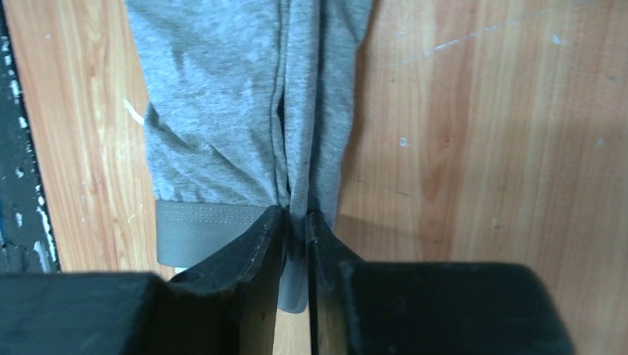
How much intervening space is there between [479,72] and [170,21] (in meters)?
0.119

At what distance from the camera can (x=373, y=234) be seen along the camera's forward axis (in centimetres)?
14.5

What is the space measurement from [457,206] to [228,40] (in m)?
0.108

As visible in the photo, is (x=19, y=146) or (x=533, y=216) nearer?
(x=533, y=216)

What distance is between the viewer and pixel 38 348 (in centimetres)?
2.9

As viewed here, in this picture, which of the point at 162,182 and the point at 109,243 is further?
the point at 109,243

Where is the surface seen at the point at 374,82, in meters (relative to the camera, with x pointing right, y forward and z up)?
(0.023, 0.129, 0.037)

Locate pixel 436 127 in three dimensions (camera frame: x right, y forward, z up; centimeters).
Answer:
(4.6, 12.4, 1.9)

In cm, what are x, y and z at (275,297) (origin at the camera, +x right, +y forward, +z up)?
(-1.5, 12.9, -4.6)

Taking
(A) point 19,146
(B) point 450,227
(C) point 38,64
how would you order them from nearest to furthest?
(B) point 450,227, (C) point 38,64, (A) point 19,146

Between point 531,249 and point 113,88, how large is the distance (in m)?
0.217

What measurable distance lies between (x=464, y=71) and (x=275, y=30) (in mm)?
68

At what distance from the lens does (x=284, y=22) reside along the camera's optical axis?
0.386 feet

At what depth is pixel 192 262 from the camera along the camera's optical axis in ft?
0.503

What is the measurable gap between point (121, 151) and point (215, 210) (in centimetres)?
9.1

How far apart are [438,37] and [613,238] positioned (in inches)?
3.51

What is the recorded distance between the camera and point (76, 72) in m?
0.194

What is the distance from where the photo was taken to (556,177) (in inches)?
4.48

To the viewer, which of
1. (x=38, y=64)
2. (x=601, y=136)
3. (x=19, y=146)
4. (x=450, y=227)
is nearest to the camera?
(x=601, y=136)

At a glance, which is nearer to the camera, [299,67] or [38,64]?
[299,67]

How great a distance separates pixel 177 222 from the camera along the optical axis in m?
0.152

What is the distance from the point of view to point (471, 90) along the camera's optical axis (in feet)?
0.384

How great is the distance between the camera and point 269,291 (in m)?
0.111
